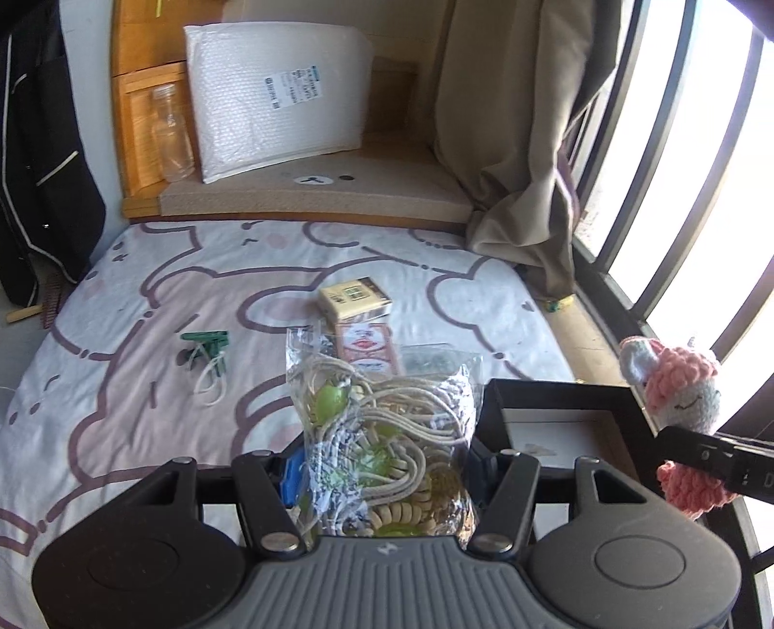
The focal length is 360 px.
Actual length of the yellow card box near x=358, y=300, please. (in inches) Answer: 3.0 in
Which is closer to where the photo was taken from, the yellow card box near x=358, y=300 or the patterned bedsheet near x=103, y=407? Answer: the patterned bedsheet
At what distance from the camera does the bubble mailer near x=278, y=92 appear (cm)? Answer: 52.6 cm
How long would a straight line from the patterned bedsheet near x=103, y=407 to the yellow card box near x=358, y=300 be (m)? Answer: 0.312 m
